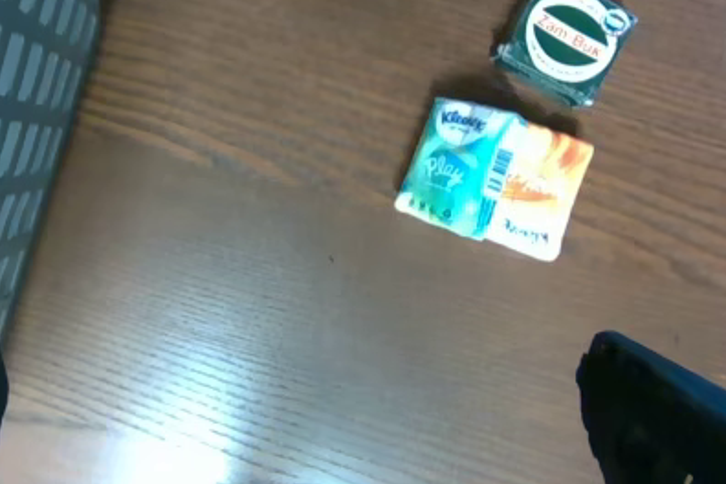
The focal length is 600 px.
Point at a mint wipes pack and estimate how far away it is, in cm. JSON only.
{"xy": [455, 180], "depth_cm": 34.0}
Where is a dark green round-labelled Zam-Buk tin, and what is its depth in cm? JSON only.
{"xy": [572, 24], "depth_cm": 35.9}
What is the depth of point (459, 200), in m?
0.337
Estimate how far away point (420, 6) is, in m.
0.385
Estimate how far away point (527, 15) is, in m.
0.360
